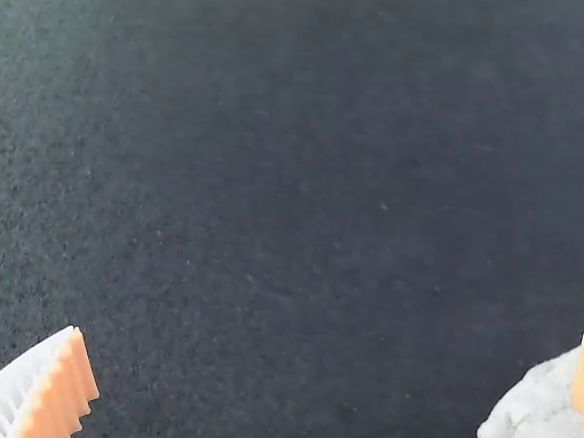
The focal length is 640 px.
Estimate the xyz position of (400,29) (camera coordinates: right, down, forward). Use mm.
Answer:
(68, -122, 385)

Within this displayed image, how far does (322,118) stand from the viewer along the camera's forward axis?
0.33 m

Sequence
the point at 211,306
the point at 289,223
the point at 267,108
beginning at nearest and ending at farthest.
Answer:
the point at 211,306 → the point at 289,223 → the point at 267,108

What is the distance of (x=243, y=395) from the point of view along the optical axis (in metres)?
0.23

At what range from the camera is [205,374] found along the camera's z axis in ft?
0.78

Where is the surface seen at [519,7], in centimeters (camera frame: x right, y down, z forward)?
(16.6, -16.0, 42.0)

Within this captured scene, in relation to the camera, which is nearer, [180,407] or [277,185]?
[180,407]

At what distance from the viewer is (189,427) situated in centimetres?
22.4

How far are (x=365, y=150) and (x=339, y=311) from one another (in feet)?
0.31

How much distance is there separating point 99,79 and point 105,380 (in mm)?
185

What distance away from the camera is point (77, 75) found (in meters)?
0.35

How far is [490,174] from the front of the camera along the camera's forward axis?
308 mm

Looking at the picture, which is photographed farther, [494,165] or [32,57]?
[32,57]

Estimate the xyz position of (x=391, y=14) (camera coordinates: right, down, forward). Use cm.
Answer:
(6.4, -13.6, 39.6)

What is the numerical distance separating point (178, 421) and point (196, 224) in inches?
3.64

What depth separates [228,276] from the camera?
265 millimetres

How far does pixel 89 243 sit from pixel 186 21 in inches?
6.94

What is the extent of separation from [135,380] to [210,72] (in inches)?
7.28

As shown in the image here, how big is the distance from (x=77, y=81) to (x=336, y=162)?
161 mm

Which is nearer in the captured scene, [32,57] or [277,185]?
[277,185]

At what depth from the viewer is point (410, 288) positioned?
0.27 m

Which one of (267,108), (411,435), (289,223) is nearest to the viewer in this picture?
(411,435)

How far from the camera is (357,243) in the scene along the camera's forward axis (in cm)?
27.8
